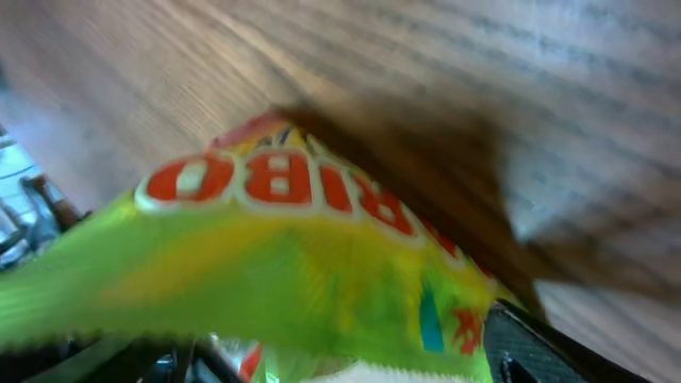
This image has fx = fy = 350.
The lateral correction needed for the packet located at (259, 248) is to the left.
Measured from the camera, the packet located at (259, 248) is 7 cm away.
